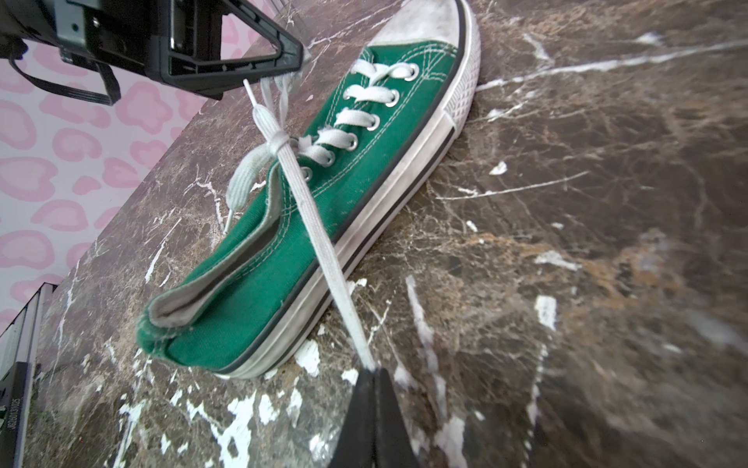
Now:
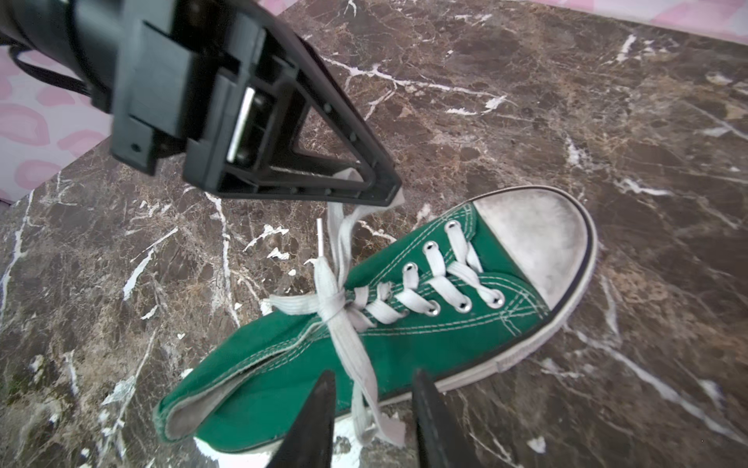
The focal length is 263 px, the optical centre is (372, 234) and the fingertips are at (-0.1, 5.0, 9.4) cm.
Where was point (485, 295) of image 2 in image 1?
[403, 74]
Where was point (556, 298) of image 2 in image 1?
[454, 36]
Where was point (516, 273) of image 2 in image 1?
[414, 43]
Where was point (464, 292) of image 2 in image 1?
[389, 86]
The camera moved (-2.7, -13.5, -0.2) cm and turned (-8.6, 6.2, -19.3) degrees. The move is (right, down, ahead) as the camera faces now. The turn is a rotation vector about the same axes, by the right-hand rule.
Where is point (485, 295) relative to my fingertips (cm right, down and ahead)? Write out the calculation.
Match in image 1: (403, 74)
Lens distortion: small
Corrected for the turn = (403, 74) rotated by (8.6, -6.2, 19.3) degrees = (439, 36)
Disparity in y = 36 - 295 = -259 px
Pixels from centre = 36 - 234 = -198 px
Depth = (focal length × move down - pixels from centre × move ahead) / disparity = (263 × (-13.5) - (-198) × (-0.2)) / (-259) = (-3550.5 - 39.6) / (-259) = -3590.1 / (-259) = 13.9 cm
Right of the camera ≈ 6.0 cm
Down from the camera ≈ 3.0 cm
Offset = (right, down, depth) - fingertips = (6.0, 3.0, 13.9) - (-0.1, 5.0, 9.4) = (6.1, -2.0, 4.5) cm
Between the fingers? no
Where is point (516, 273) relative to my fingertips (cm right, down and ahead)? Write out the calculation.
Match in image 1: (414, 43)
Lens distortion: small
Corrected for the turn = (414, 43) rotated by (8.6, -6.2, 19.3) degrees = (463, 6)
Disparity in y = 6 - 273 = -267 px
Pixels from centre = 6 - 234 = -228 px
Depth = (focal length × move down - pixels from centre × move ahead) / disparity = (263 × (-13.5) - (-228) × (-0.2)) / (-267) = (-3550.5 - 45.6) / (-267) = -3596.1 / (-267) = 13.5 cm
Right of the camera = (x - centre x) × depth / focal length = (516 - 372) × 13.5 / 263 = 7.4 cm
Down from the camera = (y - centre y) × depth / focal length = (273 - 234) × 13.5 / 263 = 2.0 cm
Offset = (right, down, depth) - fingertips = (7.4, 2.0, 13.5) - (-0.1, 5.0, 9.4) = (7.5, -3.0, 4.1) cm
Between the fingers? no
